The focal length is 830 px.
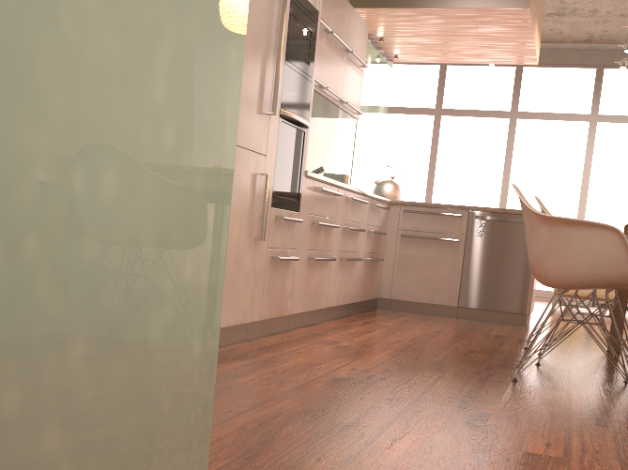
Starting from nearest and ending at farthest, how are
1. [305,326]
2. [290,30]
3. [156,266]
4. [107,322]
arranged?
[107,322], [156,266], [290,30], [305,326]

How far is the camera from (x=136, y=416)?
1.18m

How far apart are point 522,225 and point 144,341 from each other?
569 centimetres

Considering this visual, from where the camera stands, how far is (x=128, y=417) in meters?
1.15

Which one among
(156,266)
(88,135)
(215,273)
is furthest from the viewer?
(215,273)

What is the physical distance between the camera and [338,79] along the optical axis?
6.25 m

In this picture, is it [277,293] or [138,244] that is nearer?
[138,244]

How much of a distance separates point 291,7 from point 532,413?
7.68ft

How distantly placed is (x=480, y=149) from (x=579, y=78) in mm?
1537

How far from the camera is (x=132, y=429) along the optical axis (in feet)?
3.83

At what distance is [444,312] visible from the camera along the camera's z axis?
6717 millimetres

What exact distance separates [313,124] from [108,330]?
604 centimetres

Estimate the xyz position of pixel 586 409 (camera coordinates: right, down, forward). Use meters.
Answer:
(1.00, 0.64, 3.06)

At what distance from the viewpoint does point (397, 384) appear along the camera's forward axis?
3.19 metres

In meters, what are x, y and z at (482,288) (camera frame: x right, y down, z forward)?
(1.33, 0.43, 6.62)

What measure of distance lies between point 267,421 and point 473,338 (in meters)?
3.15

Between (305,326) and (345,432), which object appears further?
(305,326)

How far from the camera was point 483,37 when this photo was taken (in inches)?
330

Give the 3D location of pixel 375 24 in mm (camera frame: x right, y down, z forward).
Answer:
(587, -2005, 8256)

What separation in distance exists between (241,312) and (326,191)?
1261 millimetres

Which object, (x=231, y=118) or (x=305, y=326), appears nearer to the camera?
(x=231, y=118)

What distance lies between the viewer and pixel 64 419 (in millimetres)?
995

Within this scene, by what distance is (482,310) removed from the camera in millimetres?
6634
